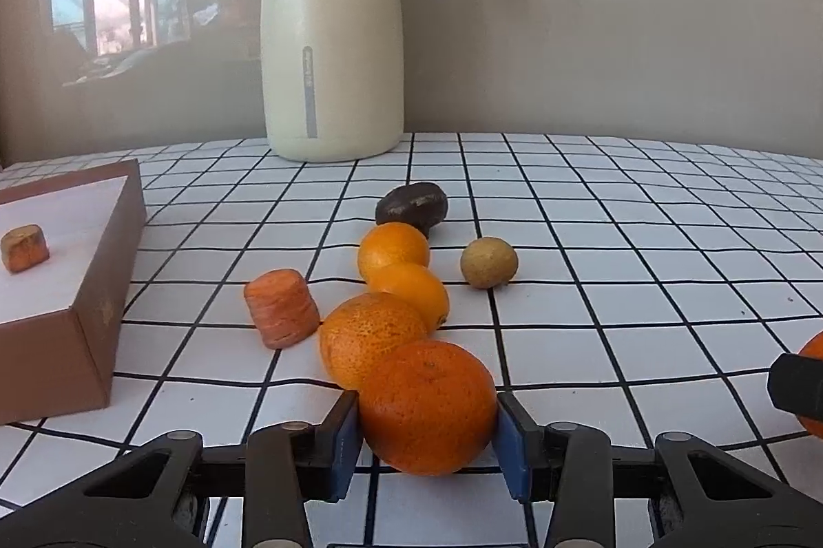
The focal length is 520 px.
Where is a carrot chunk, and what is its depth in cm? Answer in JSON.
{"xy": [282, 308], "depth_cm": 20.2}
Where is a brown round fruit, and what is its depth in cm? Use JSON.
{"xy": [488, 263], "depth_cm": 23.9}
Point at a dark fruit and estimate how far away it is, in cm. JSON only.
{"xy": [412, 206], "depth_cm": 27.9}
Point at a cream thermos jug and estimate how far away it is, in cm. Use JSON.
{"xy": [333, 25], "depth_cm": 37.6}
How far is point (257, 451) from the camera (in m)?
0.087
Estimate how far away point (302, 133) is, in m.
0.415
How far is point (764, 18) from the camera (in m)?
0.464
